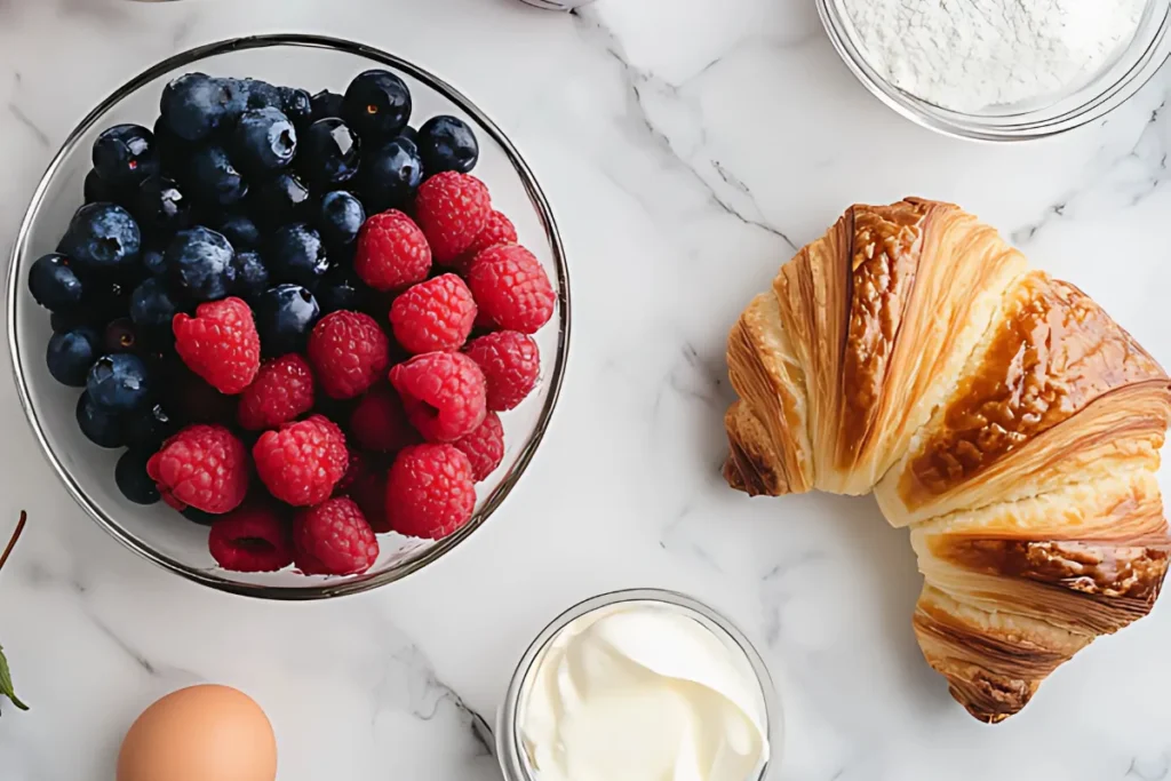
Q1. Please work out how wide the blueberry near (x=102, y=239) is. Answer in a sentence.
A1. A grasp on the blueberry near (x=102, y=239) requires a jaw opening of about 18 millimetres.

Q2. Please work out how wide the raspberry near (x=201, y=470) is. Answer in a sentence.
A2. A grasp on the raspberry near (x=201, y=470) requires a jaw opening of about 19 millimetres.

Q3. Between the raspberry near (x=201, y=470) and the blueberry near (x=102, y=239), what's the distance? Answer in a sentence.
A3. The vector from the raspberry near (x=201, y=470) to the blueberry near (x=102, y=239) has a length of 58 millimetres.

